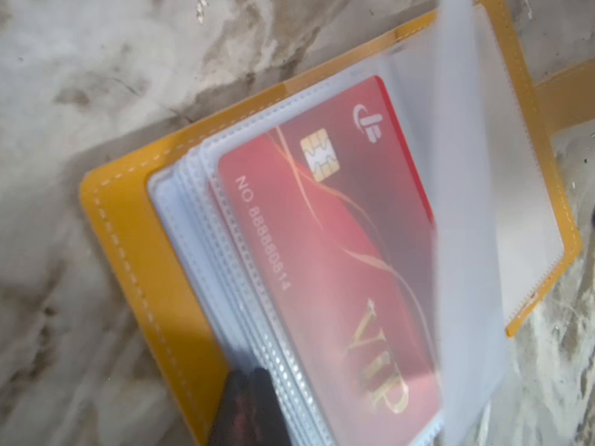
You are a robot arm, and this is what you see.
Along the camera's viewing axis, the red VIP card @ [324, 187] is 10.0cm out.
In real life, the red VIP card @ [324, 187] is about 8.5cm long.
